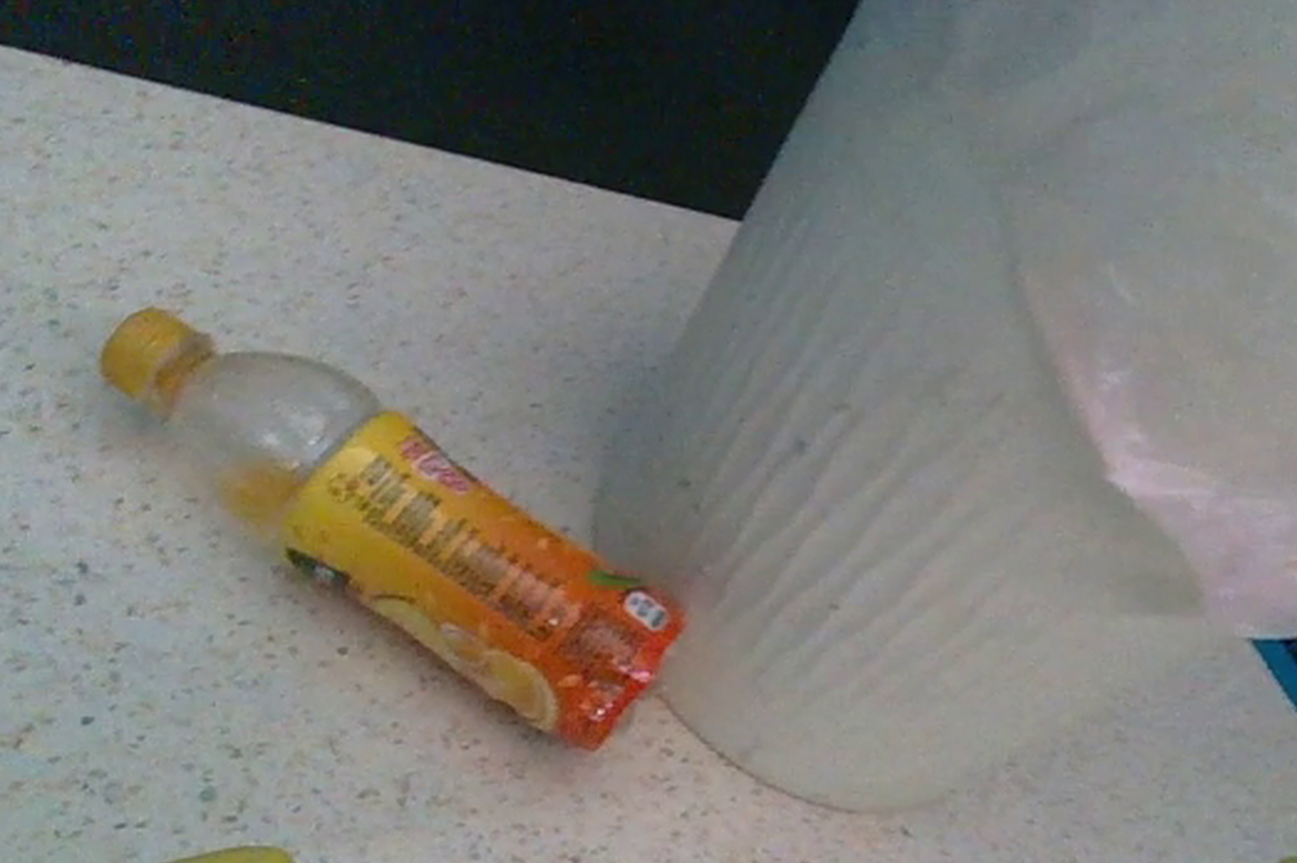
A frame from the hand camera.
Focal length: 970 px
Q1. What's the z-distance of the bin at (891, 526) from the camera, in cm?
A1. 28.4

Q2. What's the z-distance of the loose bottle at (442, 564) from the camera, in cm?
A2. 30.2

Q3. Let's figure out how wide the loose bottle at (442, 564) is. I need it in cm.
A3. 5.4

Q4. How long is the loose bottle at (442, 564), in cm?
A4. 20.2

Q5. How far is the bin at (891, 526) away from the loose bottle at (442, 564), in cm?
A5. 14.0

